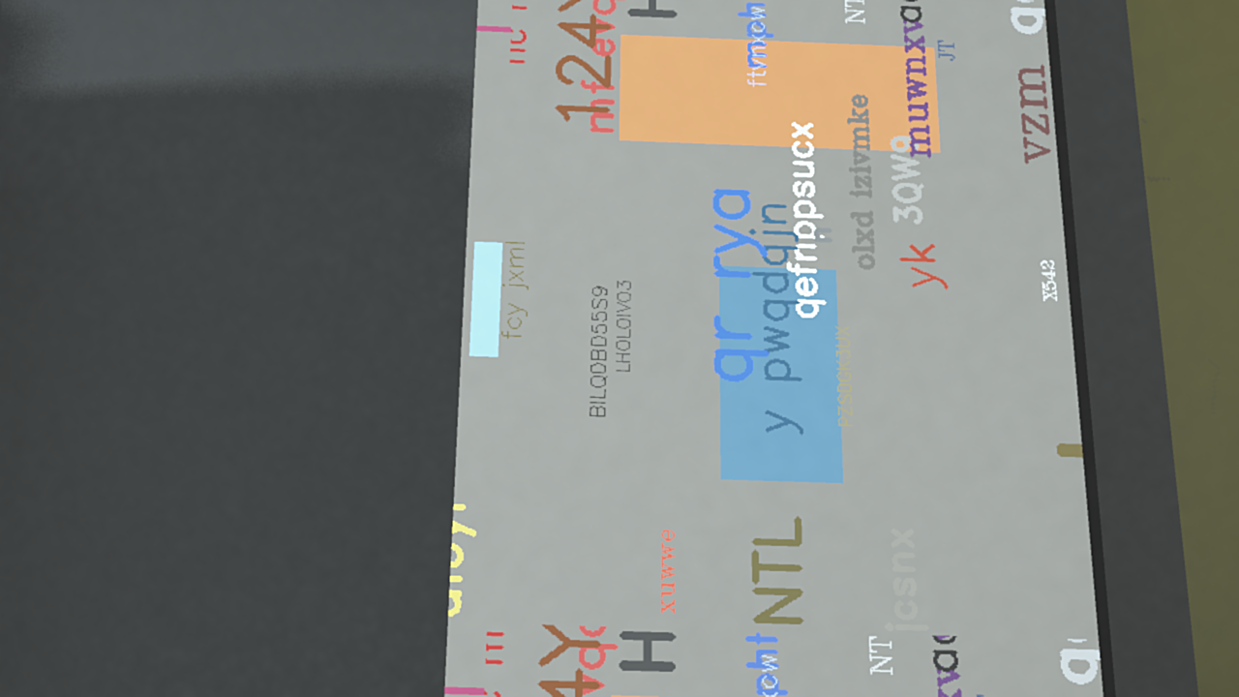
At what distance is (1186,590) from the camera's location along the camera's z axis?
29.6cm

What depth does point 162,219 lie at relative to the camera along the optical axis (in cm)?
39.9

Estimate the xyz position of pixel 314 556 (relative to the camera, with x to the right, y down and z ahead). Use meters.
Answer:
(-0.057, 0.039, 0.371)

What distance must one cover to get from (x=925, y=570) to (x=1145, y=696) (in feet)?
0.379

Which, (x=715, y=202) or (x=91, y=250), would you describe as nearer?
(x=715, y=202)

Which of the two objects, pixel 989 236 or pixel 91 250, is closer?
pixel 989 236

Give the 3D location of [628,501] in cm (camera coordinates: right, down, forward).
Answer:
(0.1, 1.5, 19.0)

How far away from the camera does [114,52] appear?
41.4cm

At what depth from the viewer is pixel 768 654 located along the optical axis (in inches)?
7.26

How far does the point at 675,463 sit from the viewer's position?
7.54 inches

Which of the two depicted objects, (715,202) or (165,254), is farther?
(165,254)

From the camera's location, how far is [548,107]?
0.677 feet

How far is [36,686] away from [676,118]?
209 millimetres

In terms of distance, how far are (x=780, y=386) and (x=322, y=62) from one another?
0.789 ft

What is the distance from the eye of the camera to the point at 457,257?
1.300 ft

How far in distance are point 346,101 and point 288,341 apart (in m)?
0.055

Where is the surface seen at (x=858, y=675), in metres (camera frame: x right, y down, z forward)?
(0.022, 0.030, 0.184)

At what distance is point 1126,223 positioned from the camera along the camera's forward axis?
12.61 inches

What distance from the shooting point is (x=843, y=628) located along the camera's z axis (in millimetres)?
186

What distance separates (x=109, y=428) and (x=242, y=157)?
6.3 centimetres
